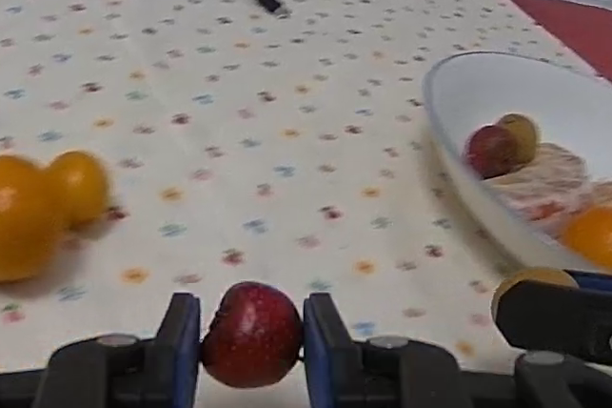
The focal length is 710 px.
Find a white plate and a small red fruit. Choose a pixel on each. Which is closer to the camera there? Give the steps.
White plate: at (578, 113), depth: about 38.5 cm
Small red fruit: at (250, 346), depth: about 13.6 cm
Comparison: 13.6 < 38.5
Closer: small red fruit
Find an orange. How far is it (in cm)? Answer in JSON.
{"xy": [7, 217], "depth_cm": 19.8}
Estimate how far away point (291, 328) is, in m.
0.141
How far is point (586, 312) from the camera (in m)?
0.154
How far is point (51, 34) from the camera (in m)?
0.353
